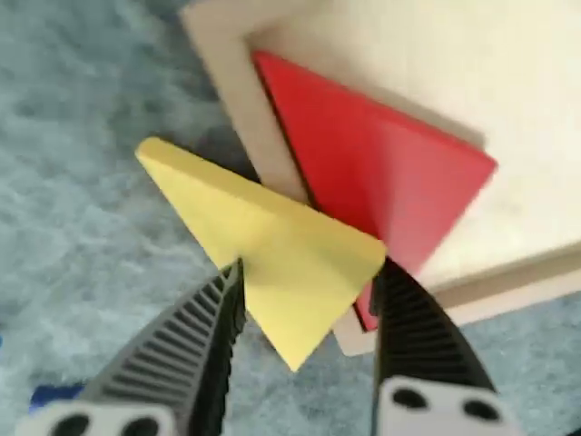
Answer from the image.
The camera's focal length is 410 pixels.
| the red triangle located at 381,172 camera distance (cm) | 11 |
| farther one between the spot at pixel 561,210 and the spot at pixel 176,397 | spot at pixel 561,210 |
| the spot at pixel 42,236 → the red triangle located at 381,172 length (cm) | 10 |
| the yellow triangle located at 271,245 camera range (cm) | 11 |
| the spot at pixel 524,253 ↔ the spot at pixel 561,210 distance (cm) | 2 |
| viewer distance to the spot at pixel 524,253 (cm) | 13 |
